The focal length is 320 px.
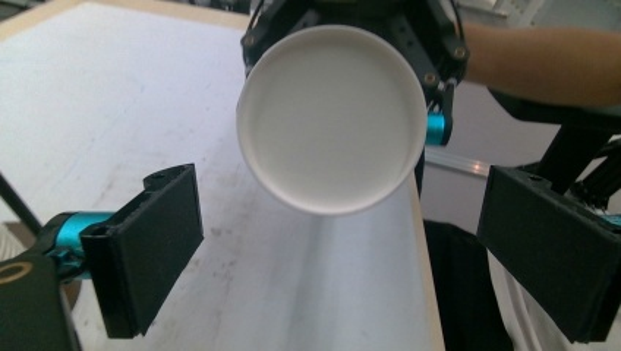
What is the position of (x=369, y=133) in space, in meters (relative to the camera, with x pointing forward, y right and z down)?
(0.102, 0.019, -0.013)

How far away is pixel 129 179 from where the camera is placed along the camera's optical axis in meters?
0.270

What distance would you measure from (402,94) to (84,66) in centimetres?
42.2

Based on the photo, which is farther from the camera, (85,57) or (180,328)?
(85,57)

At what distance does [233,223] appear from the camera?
25.5cm

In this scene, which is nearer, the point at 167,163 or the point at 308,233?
the point at 308,233

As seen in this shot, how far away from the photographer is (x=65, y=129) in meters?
0.299

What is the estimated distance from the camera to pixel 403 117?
0.333ft

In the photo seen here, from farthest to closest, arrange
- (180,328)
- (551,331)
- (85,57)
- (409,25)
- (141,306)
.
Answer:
(85,57), (551,331), (180,328), (409,25), (141,306)

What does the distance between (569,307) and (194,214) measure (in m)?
0.094

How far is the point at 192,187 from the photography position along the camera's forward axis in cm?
9.1

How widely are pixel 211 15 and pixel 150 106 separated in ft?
0.925

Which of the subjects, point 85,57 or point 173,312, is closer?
point 173,312

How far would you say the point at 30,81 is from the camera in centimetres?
34.3

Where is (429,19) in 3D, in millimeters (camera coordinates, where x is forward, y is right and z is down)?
(164, 62, -81)

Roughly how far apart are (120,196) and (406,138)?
24.3 cm

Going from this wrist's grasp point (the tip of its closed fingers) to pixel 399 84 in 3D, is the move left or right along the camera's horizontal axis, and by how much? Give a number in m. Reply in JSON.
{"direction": "right", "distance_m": 0.019}

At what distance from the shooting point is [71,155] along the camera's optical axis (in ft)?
0.914

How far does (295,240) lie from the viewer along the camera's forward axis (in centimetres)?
25.2

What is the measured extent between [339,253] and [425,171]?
1.019 m

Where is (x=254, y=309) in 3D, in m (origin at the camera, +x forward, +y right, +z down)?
(0.210, -0.037, 0.089)

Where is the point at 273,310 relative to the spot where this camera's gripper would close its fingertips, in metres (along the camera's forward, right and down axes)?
(0.098, -0.035, 0.083)

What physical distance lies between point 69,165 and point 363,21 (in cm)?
26.6

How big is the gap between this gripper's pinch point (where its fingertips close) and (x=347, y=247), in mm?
152

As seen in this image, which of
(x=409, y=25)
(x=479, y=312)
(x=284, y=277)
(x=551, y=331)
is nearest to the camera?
(x=409, y=25)

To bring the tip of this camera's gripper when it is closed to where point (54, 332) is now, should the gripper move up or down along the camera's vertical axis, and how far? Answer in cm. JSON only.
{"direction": "down", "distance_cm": 1.7}

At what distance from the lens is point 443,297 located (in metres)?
0.335
